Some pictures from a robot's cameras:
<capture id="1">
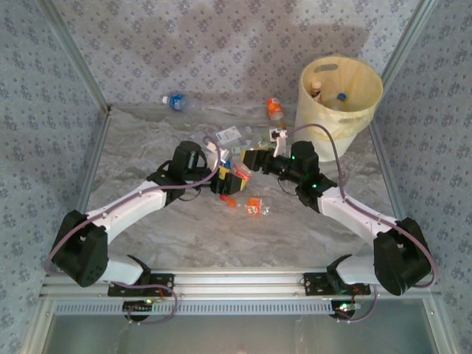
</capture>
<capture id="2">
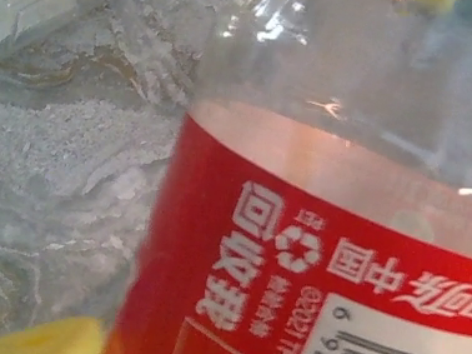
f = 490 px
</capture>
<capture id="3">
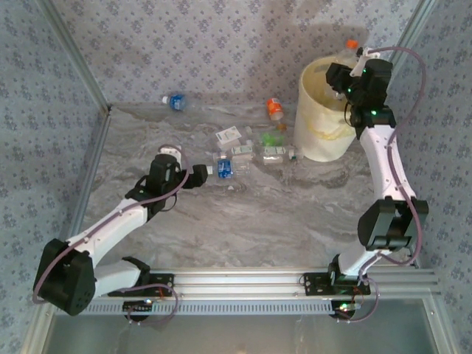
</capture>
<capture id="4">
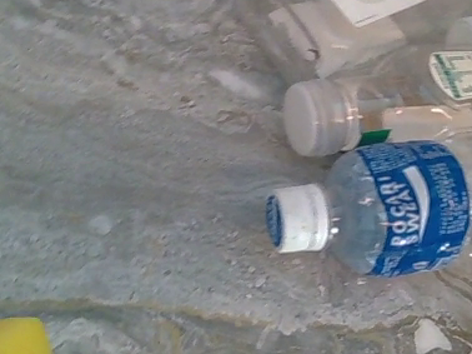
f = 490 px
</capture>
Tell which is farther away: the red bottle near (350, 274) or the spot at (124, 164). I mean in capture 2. the spot at (124, 164)
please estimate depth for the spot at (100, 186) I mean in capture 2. about 289 mm
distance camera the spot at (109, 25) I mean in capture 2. about 341 mm
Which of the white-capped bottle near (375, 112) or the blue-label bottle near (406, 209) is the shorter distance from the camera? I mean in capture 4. the blue-label bottle
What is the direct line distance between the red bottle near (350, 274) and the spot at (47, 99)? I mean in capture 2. about 274 mm
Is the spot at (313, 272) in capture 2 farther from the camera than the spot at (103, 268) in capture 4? no
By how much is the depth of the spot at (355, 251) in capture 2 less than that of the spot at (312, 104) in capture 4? 185 mm
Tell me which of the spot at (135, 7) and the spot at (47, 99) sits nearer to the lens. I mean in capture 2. the spot at (47, 99)
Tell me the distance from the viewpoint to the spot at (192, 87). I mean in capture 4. about 287 mm
